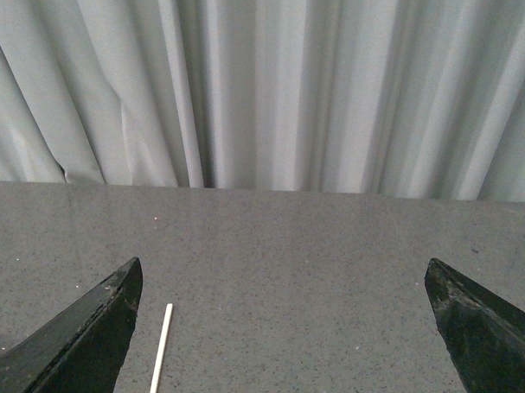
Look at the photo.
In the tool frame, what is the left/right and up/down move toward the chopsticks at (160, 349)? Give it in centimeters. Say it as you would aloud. left by eleven centimetres, then down by twenty-eight centimetres
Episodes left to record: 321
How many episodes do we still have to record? 321 episodes
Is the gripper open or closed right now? Open
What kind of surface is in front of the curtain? A plain grey-brown surface
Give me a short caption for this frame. Pale thin stick in front of a curtain
